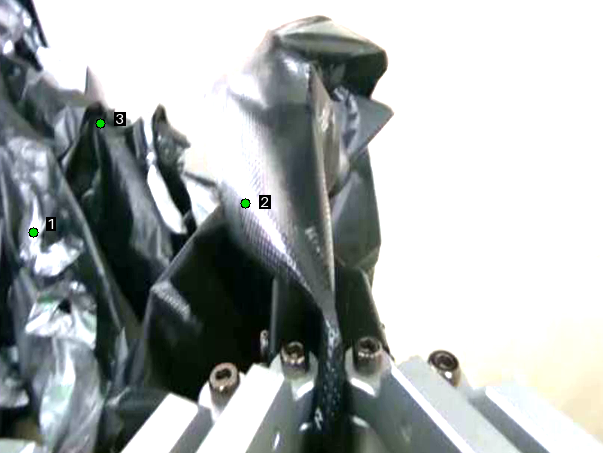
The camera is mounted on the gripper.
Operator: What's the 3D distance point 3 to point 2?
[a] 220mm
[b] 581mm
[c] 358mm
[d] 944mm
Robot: c
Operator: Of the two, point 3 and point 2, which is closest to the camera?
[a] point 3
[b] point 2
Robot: b
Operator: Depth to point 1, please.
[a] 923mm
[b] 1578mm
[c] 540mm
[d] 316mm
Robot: d
